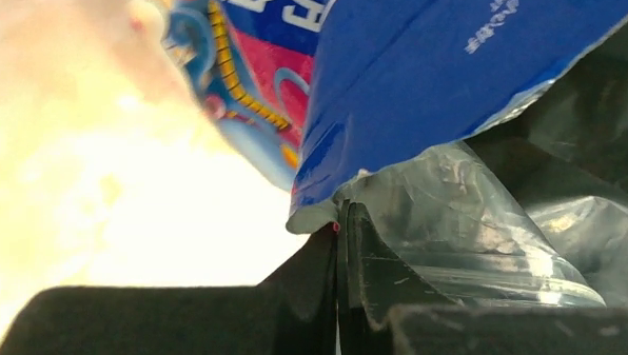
the surface at [226, 237] camera depth - 36.3 centimeters.
larger camera distance the surface at [134, 209] or the surface at [22, 206] - The surface at [134, 209].
the surface at [74, 121] camera depth - 25.1 centimeters.
estimated depth of the surface at [26, 262] - 24.8 centimeters.
estimated 3D distance, the surface at [226, 237] to the surface at [74, 121] - 14.8 centimeters.
3D distance between the surface at [134, 209] and the surface at [89, 68] - 8.9 centimeters.
